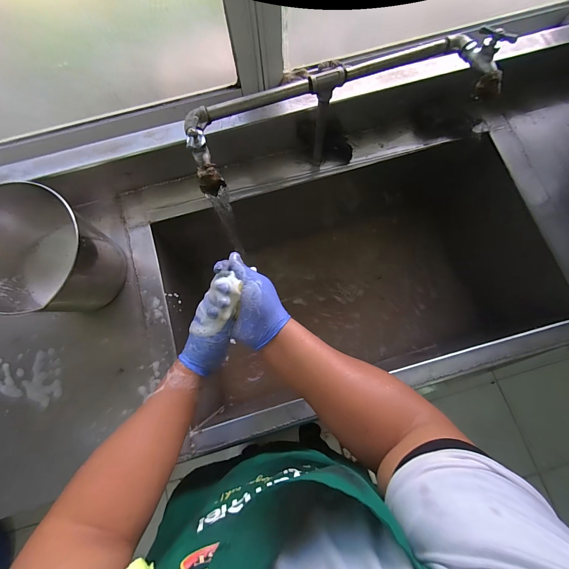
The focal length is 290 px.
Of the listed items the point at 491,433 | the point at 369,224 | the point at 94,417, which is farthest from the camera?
the point at 491,433

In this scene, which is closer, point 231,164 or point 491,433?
point 231,164

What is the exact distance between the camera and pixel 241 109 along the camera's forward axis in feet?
1.65

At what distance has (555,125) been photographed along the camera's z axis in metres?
0.71

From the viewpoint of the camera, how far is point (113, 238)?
2.194 ft

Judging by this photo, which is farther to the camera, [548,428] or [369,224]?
[548,428]

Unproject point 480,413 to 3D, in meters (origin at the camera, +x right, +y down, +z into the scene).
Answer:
(0.922, 0.605, 1.366)

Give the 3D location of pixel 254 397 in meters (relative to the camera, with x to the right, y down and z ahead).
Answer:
(-0.085, 0.323, 0.832)

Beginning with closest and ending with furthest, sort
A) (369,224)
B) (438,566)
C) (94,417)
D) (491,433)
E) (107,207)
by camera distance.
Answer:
(438,566) < (94,417) < (107,207) < (369,224) < (491,433)

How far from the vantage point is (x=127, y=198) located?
68.0 cm

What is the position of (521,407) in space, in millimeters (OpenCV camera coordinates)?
(1158, 600, 1423)

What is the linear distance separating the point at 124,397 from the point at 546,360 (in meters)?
1.74

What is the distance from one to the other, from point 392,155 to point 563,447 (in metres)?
1.59

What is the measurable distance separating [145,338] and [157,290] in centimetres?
10.5

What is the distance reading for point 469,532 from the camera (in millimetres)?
202

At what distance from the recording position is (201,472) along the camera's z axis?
0.74 metres

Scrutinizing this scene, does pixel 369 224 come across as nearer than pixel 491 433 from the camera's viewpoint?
Yes

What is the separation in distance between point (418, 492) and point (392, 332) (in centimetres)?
70.0

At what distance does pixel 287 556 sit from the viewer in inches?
9.58

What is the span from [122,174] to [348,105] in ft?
1.79

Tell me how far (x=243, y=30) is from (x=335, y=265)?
0.63 metres

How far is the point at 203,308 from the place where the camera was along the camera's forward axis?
43.7 cm

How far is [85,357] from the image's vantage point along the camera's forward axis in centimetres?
60.1
